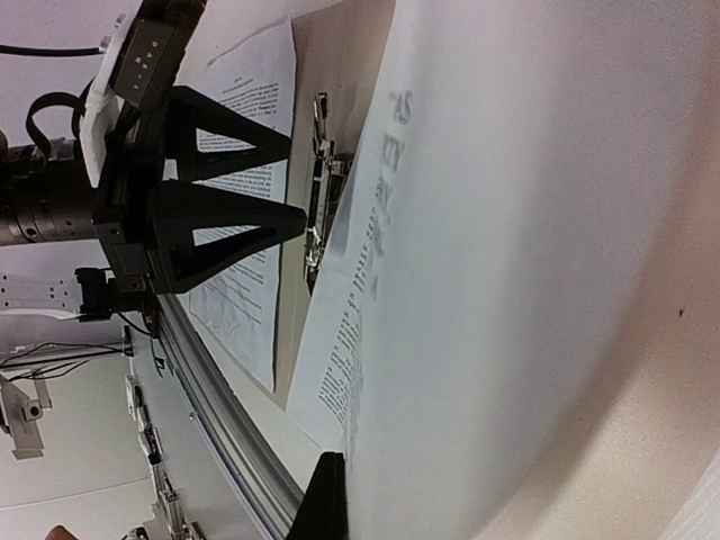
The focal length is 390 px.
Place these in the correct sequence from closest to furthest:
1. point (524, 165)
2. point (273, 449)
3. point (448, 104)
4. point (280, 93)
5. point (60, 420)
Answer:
point (524, 165) < point (448, 104) < point (280, 93) < point (273, 449) < point (60, 420)

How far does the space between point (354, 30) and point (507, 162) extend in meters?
0.131

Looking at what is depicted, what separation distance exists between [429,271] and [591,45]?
122mm

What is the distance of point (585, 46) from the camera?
0.364 feet

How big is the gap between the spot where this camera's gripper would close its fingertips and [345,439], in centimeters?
15.5

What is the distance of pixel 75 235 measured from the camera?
0.170 m

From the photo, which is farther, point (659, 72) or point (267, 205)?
point (267, 205)

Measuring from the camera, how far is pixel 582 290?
126 mm

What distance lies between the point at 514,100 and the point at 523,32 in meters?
0.031

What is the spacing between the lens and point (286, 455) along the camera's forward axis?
30.5 centimetres

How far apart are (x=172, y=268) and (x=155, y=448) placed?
0.836m

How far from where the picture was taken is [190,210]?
157mm

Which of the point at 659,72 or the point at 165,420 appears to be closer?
the point at 659,72

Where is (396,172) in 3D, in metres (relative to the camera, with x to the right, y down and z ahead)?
(0.022, -0.049, 0.188)

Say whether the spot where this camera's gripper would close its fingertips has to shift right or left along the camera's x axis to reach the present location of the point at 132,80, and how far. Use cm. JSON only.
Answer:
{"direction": "left", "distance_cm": 8.4}

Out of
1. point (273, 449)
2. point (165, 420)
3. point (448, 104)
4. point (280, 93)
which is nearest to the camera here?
point (448, 104)

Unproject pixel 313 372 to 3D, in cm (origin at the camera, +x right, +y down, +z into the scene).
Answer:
(-2.7, 7.0, 25.9)

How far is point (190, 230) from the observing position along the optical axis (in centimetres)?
16.1

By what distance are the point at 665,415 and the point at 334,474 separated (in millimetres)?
119

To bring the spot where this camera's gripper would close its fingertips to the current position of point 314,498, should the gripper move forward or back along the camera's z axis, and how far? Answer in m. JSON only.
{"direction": "back", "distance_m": 0.023}

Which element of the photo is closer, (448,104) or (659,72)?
(659,72)

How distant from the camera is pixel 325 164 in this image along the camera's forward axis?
0.718 feet

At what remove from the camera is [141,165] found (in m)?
0.162

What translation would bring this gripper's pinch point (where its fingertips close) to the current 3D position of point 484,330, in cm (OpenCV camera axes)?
(5.7, -2.7, 6.4)

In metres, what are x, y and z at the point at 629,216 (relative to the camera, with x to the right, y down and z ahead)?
(0.097, -0.019, 0.110)

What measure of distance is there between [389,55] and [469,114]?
0.063 m

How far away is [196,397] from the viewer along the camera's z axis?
0.451 m
